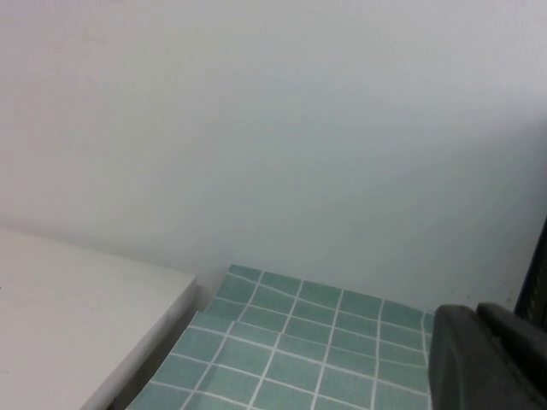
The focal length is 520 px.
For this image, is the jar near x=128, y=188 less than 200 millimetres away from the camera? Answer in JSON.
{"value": null}
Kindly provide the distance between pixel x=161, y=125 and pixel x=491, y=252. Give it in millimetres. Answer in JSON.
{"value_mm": 337}
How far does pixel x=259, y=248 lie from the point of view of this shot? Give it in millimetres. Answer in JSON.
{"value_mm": 537}
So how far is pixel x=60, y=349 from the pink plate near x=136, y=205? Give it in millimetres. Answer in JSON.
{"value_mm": null}
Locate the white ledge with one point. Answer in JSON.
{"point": [68, 316]}
